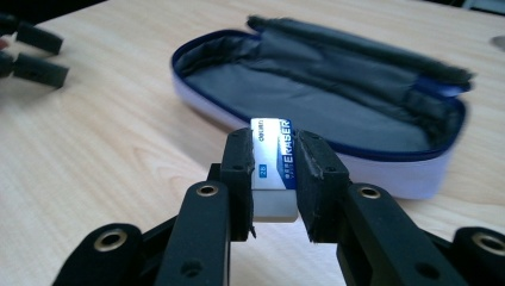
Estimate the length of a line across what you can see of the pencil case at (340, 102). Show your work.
Real size ≈ 20.5 cm
Endpoints: (178, 49), (455, 141)
Apparent size = √((455 − 178)² + (141 − 49)²) = 292 px
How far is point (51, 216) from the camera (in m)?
0.172
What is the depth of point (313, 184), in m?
0.077
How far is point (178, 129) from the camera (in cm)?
22.4
